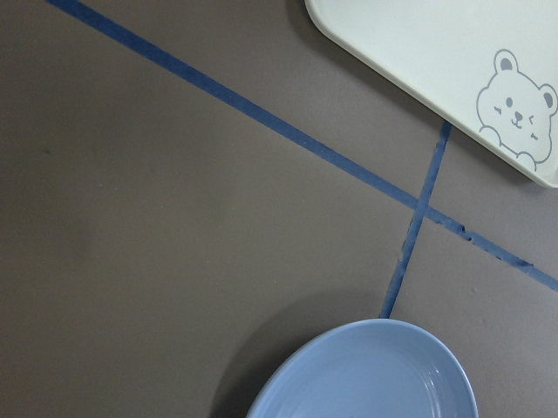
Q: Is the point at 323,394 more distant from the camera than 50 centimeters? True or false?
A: False.
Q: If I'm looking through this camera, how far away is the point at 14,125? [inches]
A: ~8.6 inches.
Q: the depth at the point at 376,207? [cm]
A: ~30.9 centimeters.
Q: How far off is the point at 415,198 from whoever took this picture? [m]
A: ~0.324 meters.
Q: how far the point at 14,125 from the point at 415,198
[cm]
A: ~27.6 centimeters.
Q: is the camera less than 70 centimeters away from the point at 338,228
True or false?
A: True.
